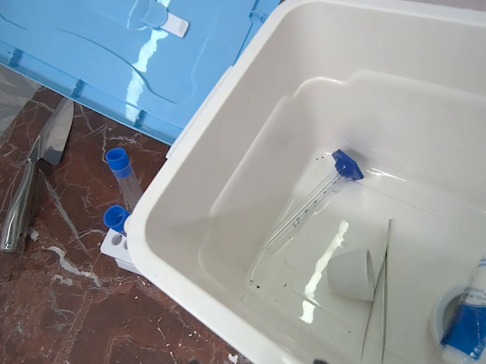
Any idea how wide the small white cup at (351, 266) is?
4.1 cm.
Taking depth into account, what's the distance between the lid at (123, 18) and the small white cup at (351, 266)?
35.1 cm.
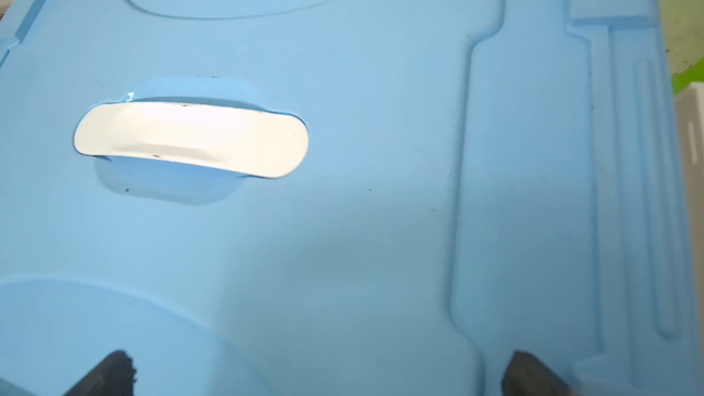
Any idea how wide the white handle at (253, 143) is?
2.4 cm.
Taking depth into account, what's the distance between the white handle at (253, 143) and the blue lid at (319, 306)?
6.1 cm.
